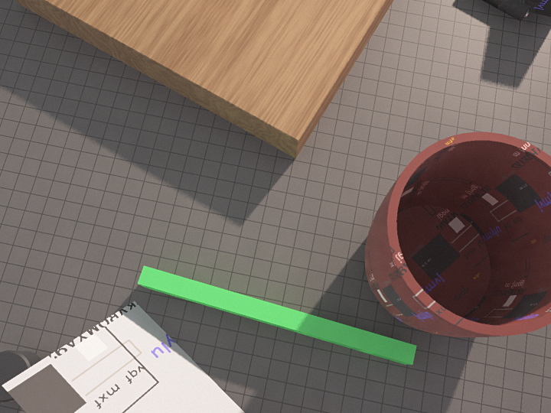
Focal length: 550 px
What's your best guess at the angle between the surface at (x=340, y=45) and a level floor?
0°
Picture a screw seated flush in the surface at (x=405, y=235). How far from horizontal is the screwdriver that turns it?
90°
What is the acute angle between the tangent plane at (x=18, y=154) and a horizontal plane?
0°
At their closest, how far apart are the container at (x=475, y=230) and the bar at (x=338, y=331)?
9 millimeters
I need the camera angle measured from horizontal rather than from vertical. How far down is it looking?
75°
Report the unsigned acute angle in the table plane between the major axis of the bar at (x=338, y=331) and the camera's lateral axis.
16°
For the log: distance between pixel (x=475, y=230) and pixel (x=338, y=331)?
106 millimeters
